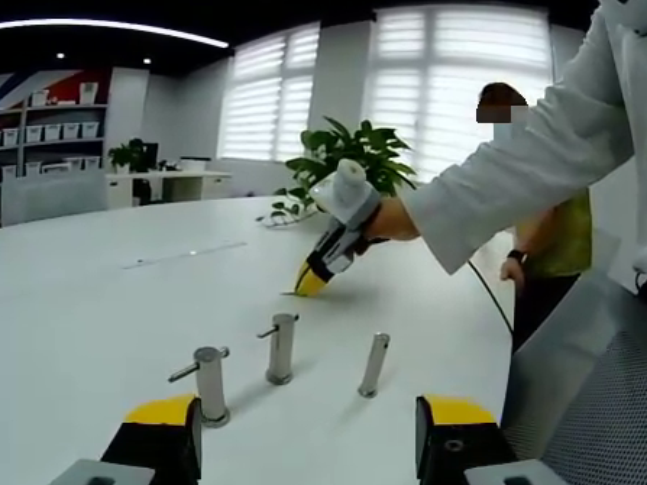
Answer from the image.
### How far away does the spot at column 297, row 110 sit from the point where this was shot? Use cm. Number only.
323.6

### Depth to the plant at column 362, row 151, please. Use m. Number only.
0.958

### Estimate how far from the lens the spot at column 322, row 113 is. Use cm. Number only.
295.4

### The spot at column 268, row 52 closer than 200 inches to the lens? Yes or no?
Yes

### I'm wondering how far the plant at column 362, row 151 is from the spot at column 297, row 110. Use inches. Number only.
102.6

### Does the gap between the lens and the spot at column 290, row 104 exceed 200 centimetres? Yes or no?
Yes

